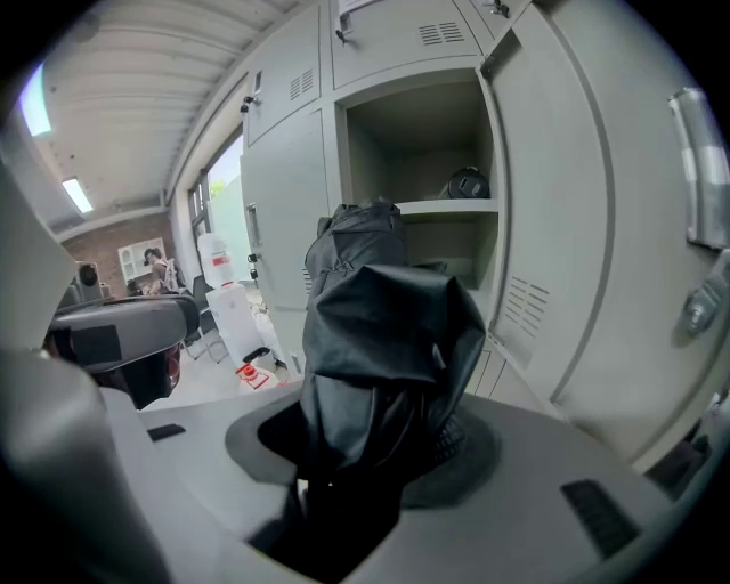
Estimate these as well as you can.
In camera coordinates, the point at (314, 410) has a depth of 7.5 centimeters.
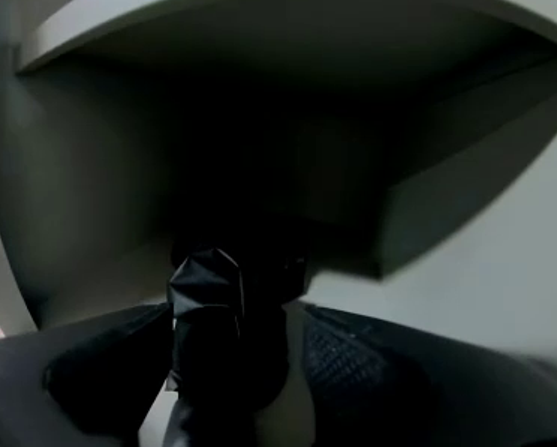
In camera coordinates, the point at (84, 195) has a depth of 15.3 centimeters.
